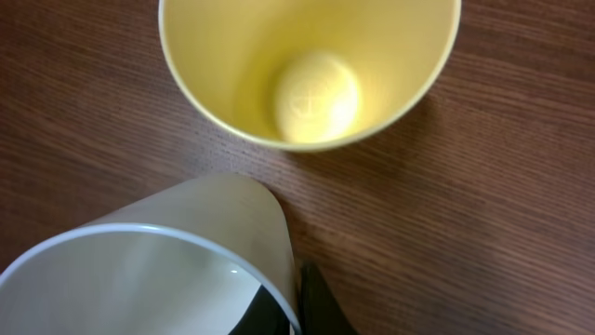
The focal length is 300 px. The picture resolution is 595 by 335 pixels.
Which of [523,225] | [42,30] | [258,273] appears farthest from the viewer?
[42,30]

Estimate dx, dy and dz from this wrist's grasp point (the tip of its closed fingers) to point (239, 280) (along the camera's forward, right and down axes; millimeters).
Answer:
(50, -28, 20)

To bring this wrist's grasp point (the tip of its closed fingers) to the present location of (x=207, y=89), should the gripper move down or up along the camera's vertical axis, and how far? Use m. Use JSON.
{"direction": "up", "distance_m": 0.057}

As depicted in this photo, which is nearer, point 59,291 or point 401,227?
point 59,291

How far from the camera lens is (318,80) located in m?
0.16

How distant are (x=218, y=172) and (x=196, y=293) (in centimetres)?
6.0

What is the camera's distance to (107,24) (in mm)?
171

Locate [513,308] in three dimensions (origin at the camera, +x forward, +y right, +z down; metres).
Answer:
(0.146, 0.105, 0.068)

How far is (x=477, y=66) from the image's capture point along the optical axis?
6.14 inches

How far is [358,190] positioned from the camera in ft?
0.51

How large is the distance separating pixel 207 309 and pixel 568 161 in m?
0.19

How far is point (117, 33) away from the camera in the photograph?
17.0cm

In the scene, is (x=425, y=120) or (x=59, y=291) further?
(x=425, y=120)

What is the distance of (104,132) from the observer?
166 millimetres

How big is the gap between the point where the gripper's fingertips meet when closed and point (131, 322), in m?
0.06

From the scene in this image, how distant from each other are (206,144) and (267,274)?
11.0 centimetres

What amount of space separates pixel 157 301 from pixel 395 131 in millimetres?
132

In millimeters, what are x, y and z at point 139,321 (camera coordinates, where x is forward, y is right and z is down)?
(106, -56, 54)

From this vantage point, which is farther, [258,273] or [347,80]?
[347,80]

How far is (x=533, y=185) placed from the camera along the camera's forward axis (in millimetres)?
150

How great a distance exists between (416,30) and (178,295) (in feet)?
0.44

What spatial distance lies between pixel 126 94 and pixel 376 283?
168 millimetres

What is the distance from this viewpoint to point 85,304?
91 millimetres

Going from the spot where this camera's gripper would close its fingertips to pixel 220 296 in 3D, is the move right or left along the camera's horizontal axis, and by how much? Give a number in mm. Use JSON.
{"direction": "left", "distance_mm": 34}

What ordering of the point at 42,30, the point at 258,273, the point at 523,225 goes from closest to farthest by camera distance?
the point at 258,273 → the point at 523,225 → the point at 42,30

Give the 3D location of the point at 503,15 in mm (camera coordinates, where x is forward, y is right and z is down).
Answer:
(157, 108, -80)

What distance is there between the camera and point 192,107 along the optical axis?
0.16m
